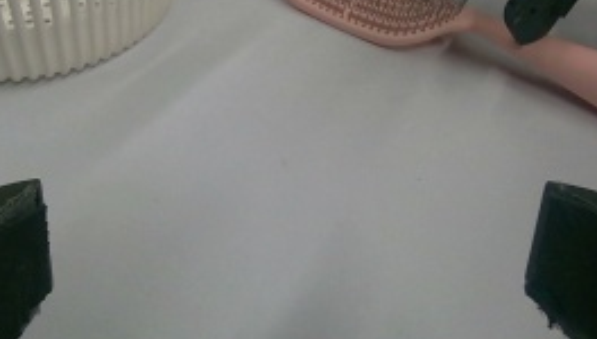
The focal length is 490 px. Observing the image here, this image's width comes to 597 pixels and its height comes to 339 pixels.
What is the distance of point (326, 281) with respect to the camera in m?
0.183

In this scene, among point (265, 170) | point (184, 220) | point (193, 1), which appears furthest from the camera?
point (193, 1)

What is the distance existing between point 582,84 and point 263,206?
19.3 centimetres

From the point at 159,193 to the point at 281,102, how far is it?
8.3cm

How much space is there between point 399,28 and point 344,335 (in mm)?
197

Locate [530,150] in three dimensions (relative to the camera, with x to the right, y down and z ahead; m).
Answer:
(0.114, -0.010, 0.258)

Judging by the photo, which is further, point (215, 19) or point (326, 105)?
point (215, 19)

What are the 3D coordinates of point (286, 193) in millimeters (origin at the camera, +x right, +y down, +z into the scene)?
(-6, 10, 208)

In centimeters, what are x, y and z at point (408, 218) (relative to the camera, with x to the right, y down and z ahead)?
(4.5, 2.0, 21.1)

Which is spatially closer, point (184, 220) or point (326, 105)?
point (184, 220)

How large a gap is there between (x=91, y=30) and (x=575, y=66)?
0.249m

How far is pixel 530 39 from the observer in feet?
0.870

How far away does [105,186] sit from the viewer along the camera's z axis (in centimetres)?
19.3

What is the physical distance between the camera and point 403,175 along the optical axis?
0.229 meters

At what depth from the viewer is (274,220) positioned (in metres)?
0.197

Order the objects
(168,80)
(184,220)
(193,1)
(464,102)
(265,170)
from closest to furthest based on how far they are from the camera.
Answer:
(184,220), (265,170), (168,80), (464,102), (193,1)

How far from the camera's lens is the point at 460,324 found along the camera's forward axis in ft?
0.596

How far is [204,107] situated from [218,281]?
9.5 centimetres

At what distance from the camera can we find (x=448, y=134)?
255 millimetres

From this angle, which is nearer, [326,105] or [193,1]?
[326,105]

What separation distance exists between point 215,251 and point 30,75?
12.7 centimetres

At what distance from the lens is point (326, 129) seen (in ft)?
0.788

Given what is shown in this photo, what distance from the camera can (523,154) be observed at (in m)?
0.254
